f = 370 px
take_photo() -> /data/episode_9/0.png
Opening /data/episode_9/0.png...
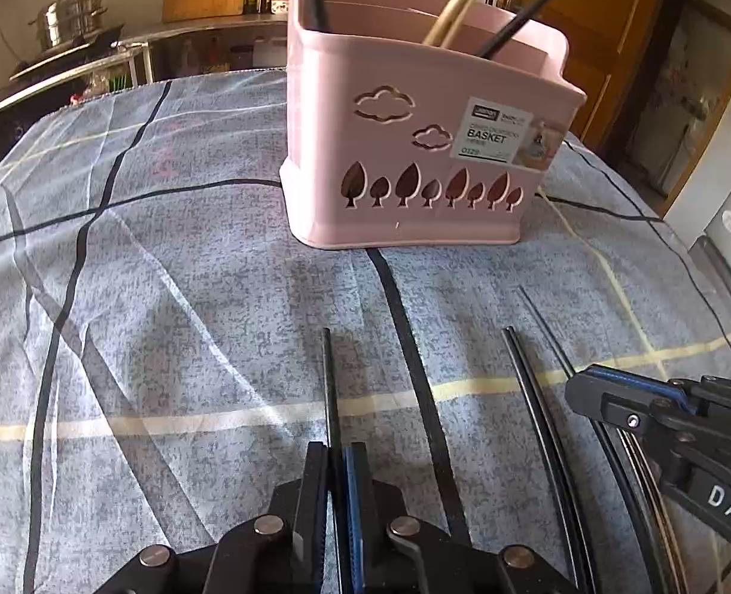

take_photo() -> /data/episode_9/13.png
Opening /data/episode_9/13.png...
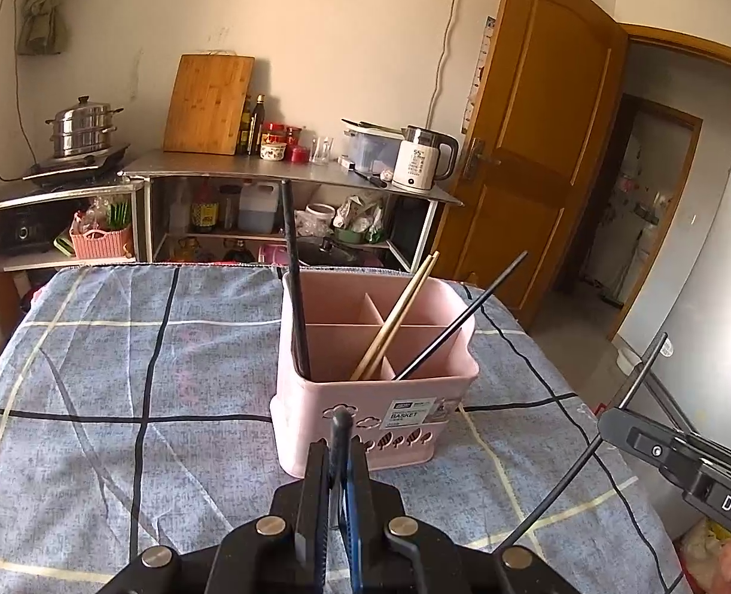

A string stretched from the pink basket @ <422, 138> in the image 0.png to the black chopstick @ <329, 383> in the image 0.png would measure 11.6 centimeters.
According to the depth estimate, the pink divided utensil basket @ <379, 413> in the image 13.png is 26.0 centimeters from the camera.
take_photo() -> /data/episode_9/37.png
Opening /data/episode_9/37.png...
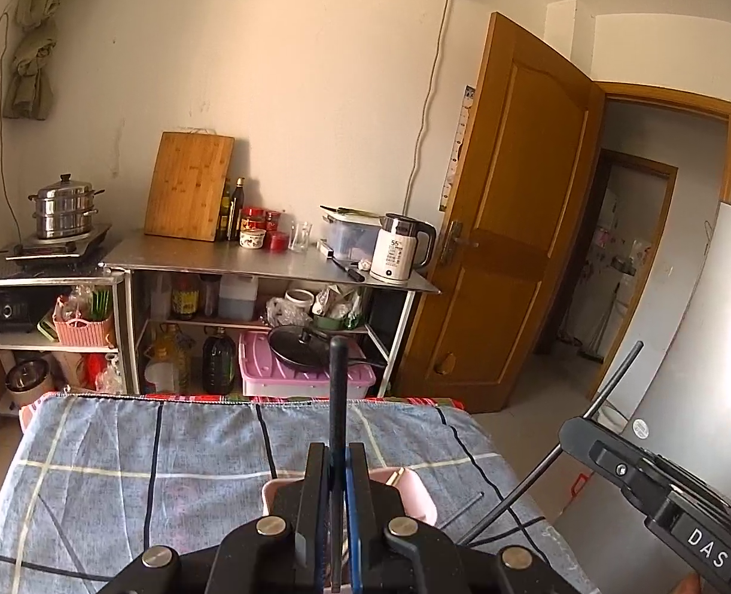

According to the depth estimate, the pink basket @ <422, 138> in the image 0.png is 15.7 centimeters from the camera.
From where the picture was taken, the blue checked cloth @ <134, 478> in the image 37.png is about 35.4 centimeters away.
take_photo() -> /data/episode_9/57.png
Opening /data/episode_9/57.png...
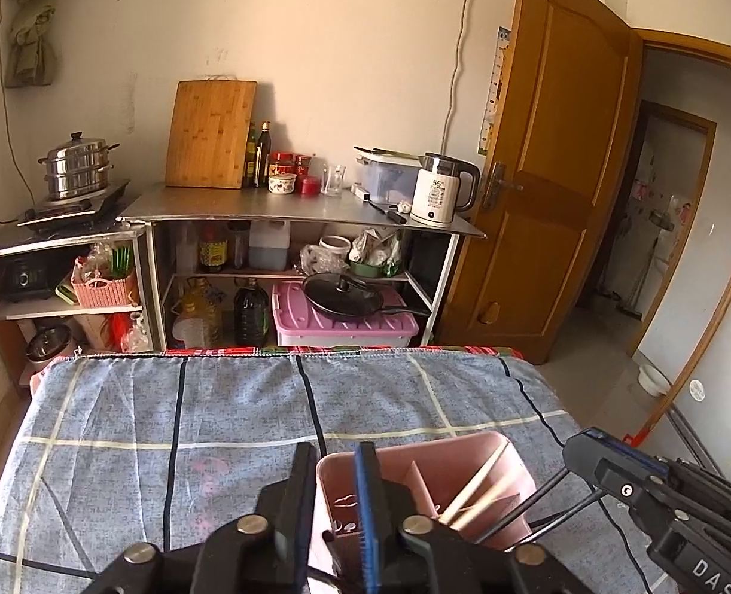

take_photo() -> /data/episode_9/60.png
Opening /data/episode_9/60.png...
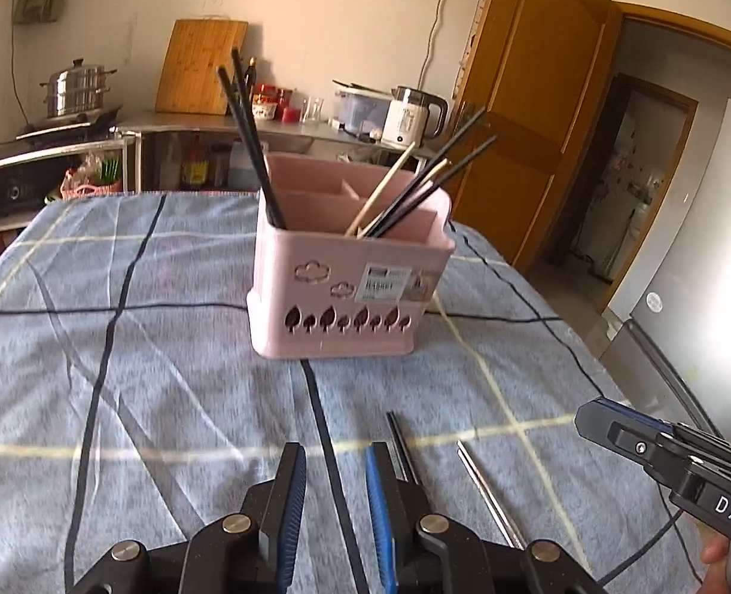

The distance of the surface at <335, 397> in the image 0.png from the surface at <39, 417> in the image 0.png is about 12.9 centimeters.
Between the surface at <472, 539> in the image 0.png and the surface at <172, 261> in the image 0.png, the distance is 18.0 centimeters.
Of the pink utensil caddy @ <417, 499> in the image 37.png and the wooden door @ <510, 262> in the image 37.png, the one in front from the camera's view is the pink utensil caddy.
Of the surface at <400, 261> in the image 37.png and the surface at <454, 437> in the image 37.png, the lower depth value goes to the surface at <454, 437> in the image 37.png.
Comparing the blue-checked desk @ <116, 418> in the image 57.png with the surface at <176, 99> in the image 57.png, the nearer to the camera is the blue-checked desk @ <116, 418> in the image 57.png.
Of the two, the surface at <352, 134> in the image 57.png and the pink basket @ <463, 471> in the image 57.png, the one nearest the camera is the pink basket @ <463, 471> in the image 57.png.
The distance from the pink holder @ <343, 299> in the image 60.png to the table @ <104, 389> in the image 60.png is 19.2 centimeters.
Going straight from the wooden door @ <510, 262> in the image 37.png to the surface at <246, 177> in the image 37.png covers 121.5 centimeters.
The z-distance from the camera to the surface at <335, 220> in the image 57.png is 110.9 centimeters.
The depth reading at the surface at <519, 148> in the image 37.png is 138.9 centimeters.
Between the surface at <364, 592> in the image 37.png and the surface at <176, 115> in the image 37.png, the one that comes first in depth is the surface at <364, 592> in the image 37.png.
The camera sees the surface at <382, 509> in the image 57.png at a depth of 7.8 centimeters.
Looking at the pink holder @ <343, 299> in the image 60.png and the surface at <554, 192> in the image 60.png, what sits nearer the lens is the pink holder @ <343, 299> in the image 60.png.
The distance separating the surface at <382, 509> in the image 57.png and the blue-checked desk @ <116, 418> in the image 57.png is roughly 40.2 centimeters.
